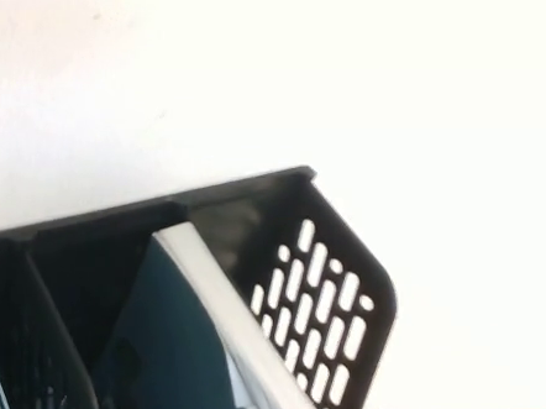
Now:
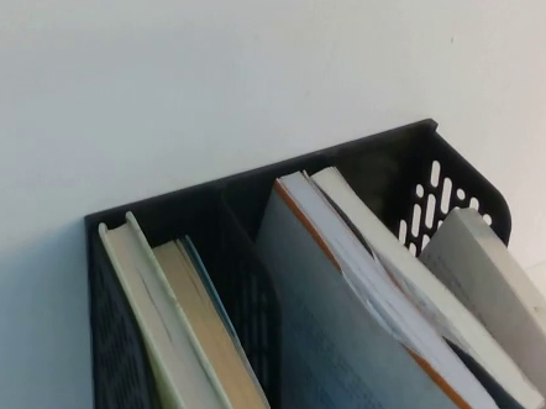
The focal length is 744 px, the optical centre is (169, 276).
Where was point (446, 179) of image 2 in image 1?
[319, 245]
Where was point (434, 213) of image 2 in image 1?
[299, 283]
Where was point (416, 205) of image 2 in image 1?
[278, 270]
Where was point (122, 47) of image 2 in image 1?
out of view
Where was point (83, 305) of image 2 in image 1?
out of view
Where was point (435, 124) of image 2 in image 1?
[313, 173]
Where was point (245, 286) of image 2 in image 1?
[53, 387]
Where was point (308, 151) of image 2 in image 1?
[156, 194]
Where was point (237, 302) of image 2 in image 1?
[42, 405]
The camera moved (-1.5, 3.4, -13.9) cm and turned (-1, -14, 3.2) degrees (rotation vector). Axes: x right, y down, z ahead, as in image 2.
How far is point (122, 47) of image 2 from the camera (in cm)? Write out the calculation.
In image 1: out of view, so can't triangulate
Estimated depth ~ 34.9 cm
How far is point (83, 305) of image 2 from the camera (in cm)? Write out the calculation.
In image 1: out of view, so can't triangulate
Estimated depth ~ 49.0 cm
